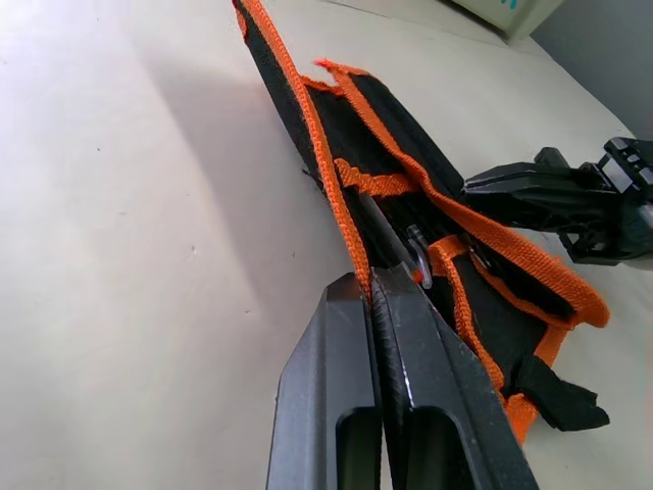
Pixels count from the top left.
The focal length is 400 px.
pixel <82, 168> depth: 121 mm
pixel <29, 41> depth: 138 mm
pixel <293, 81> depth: 124 mm
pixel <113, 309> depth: 103 mm
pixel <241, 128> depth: 162 mm
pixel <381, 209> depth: 152 mm
